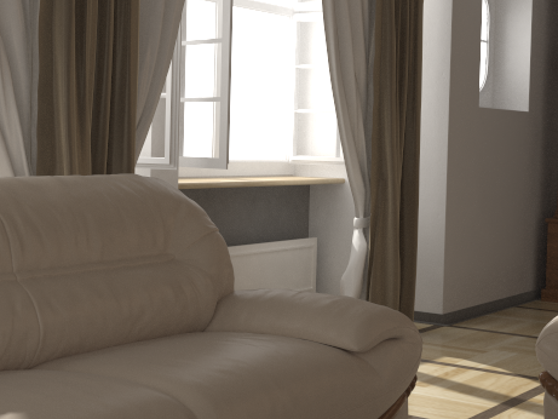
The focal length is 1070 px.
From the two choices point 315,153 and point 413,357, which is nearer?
point 413,357

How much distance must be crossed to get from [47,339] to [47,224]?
32 centimetres

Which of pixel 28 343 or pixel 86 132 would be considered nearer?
pixel 28 343

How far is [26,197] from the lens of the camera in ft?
9.15

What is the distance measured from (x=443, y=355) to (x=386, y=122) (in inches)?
48.2

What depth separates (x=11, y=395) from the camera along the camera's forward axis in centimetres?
217

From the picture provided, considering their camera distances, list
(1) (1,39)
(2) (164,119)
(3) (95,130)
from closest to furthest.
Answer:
1. (1) (1,39)
2. (3) (95,130)
3. (2) (164,119)

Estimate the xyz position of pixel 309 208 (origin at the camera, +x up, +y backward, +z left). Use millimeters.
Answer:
(5, -6622, -183)

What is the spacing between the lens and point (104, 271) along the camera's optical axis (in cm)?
287

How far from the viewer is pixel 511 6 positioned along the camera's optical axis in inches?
281

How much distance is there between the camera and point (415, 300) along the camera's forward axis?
20.5 feet

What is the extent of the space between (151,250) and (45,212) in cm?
40

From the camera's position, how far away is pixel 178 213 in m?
3.23

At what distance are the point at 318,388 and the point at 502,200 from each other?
435cm

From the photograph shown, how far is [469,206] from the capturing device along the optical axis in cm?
639

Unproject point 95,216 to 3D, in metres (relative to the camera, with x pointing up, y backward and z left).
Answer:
(-0.02, -2.92, 0.50)

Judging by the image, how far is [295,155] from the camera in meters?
6.57

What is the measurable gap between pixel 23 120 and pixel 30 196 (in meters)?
0.96

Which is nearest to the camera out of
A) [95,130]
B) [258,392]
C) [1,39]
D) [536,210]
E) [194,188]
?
[258,392]

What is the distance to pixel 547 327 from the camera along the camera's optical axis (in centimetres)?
322

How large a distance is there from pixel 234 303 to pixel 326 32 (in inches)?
95.8

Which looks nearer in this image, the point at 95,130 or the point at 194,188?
the point at 95,130

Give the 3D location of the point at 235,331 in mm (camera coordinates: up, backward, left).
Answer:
(-354, -3143, 128)
